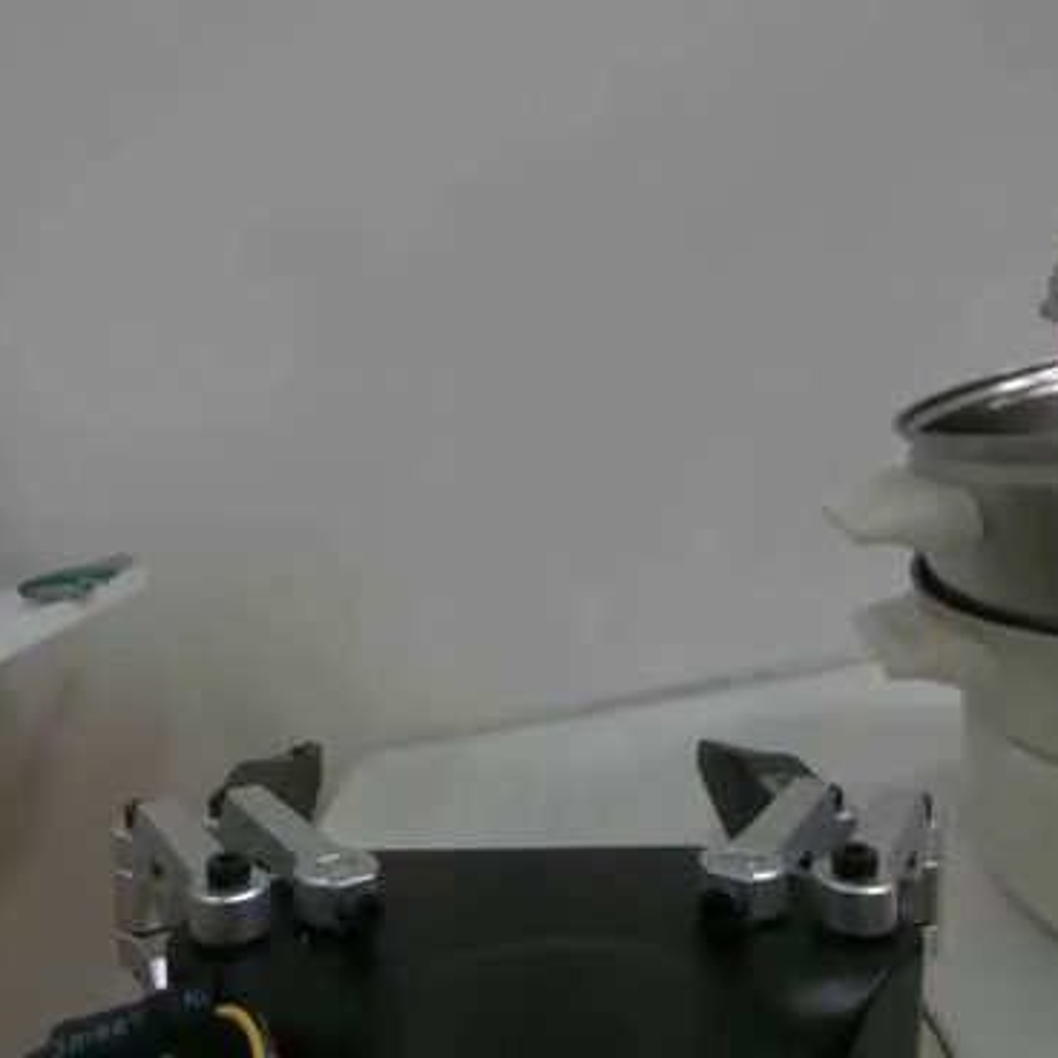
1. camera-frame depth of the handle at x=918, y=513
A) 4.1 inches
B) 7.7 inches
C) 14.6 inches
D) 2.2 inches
C
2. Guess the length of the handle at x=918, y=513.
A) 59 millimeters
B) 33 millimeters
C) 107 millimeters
A
